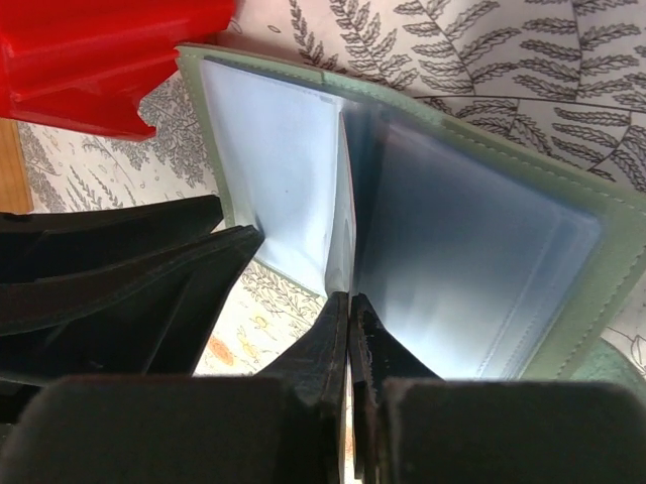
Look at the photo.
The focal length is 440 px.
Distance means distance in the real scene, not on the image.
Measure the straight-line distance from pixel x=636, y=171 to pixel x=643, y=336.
5.0 cm.
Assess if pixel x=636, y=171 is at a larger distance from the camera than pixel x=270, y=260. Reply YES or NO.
NO.
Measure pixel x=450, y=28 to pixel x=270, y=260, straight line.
13.0 cm.
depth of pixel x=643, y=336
11.5 cm.
